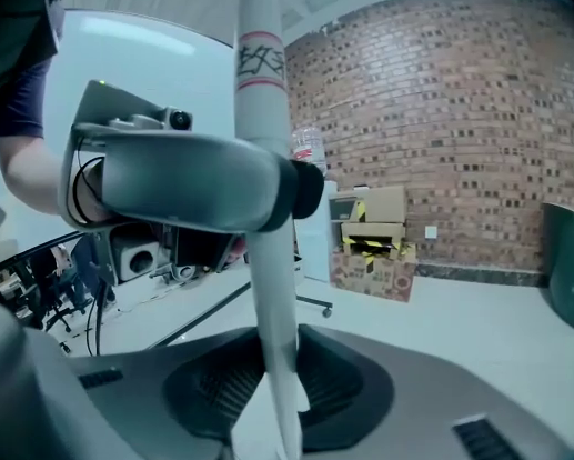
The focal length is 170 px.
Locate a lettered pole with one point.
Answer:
(267, 236)

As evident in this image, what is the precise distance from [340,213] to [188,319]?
139.1cm

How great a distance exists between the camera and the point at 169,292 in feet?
4.89

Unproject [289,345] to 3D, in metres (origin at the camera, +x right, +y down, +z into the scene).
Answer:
(0.002, 0.063, 0.081)

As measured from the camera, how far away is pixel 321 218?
1.23m

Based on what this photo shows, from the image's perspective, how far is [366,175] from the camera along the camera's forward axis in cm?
126.8

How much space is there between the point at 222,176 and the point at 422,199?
4.759 feet

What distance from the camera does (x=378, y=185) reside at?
4.055 feet

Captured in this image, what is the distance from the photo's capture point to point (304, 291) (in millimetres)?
1287

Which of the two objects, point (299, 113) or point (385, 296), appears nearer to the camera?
point (385, 296)

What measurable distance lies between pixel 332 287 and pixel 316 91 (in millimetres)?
1721

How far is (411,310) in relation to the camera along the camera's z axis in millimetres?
854

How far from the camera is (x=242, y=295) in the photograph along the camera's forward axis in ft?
4.41

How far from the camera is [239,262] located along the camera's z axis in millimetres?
2086

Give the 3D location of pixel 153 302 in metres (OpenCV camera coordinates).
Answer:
(-1.325, 0.713, 1.307)

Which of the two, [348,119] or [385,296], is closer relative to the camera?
[385,296]

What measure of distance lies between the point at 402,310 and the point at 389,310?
8.8cm
